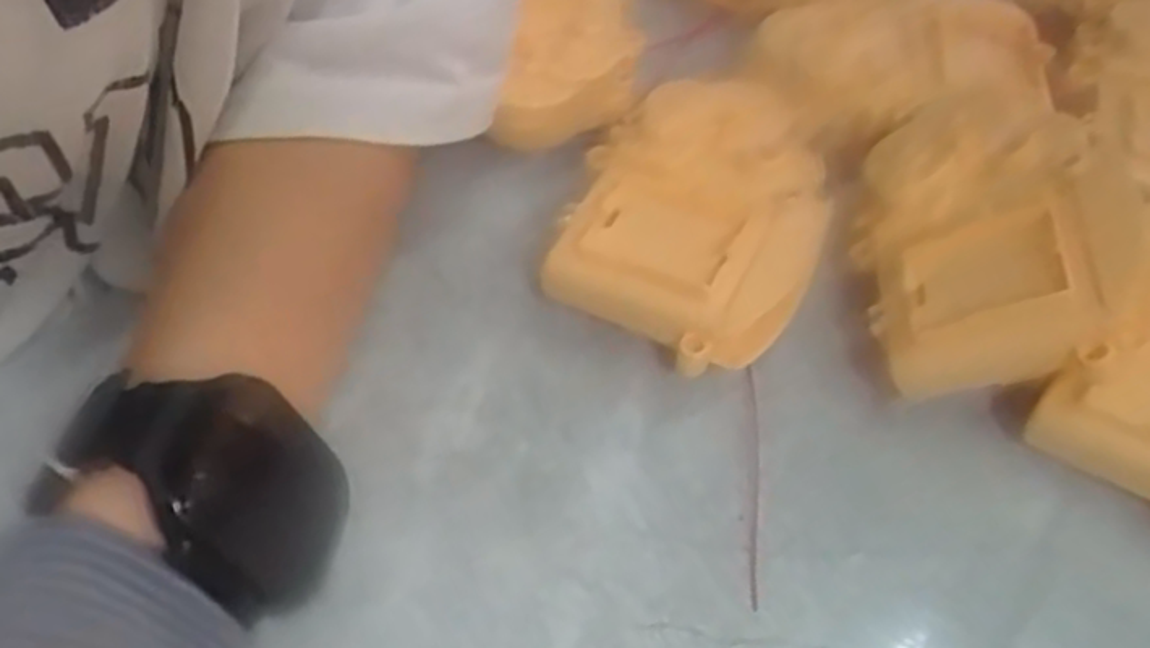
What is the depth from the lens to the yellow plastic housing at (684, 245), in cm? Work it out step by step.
Opposite edges: (770, 90), (632, 331)
Actual span parallel to the image plane ≈ 8.4 cm
Span in the image = √((770 − 632)² + (331 − 90)²) = 278 px
Focal length ≈ 1040 px
Depth = focal length × actual span ÷ span in the image = 1040 × 8.4 ÷ 278 = 31.4 cm
